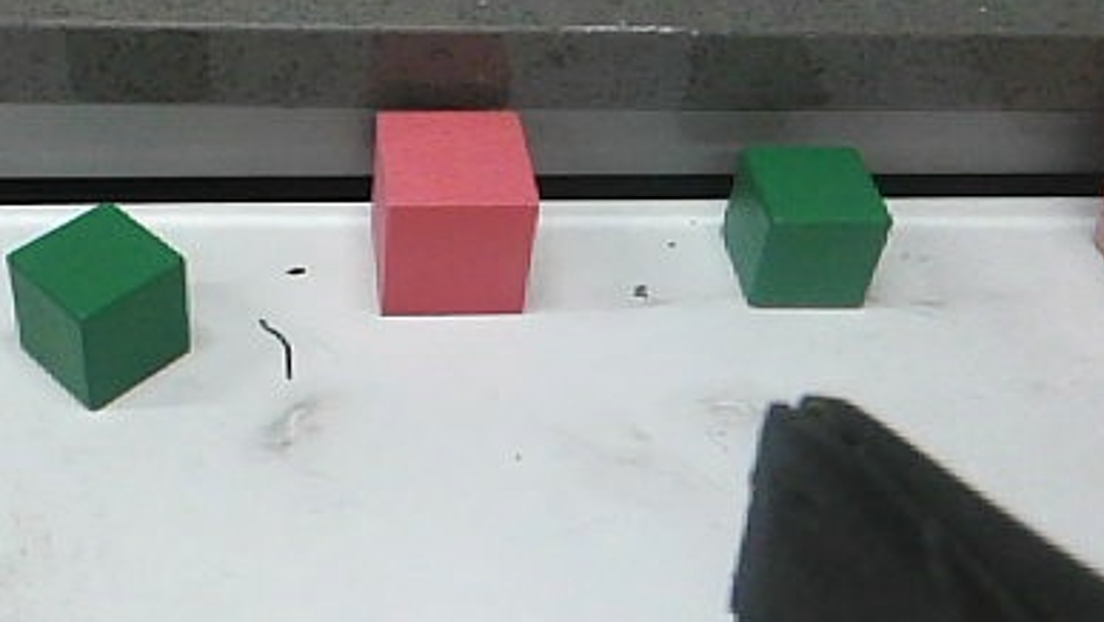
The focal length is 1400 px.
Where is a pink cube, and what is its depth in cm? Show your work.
Location: (455, 172)
Opposite edges: (455, 112), (455, 312)
Apparent size = 312 - 112 = 200 px
True size: about 8.2 cm
Depth = focal length * true size / apparent size = 1400 * 8.2 / 200 = 57.4 cm
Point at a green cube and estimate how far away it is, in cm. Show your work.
Location: (98, 286)
Opposite edges: (61, 225), (142, 379)
Apparent size = sqrt((142 - 61)^2 + (379 - 225)^2) = 174 px
True size: about 6.6 cm
Depth = focal length * true size / apparent size = 1400 * 6.6 / 174 = 53.1 cm
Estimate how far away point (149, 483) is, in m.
0.502
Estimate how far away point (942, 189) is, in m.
0.645
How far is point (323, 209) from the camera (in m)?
0.623
